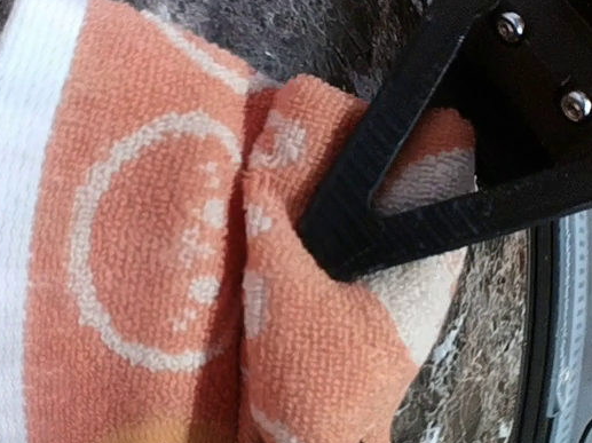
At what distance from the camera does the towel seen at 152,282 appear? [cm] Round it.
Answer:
7 cm
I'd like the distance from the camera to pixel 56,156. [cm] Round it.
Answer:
7 cm
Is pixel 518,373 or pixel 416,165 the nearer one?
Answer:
pixel 416,165
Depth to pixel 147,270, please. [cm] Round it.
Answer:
7 cm
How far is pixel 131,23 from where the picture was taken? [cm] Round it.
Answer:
7 cm
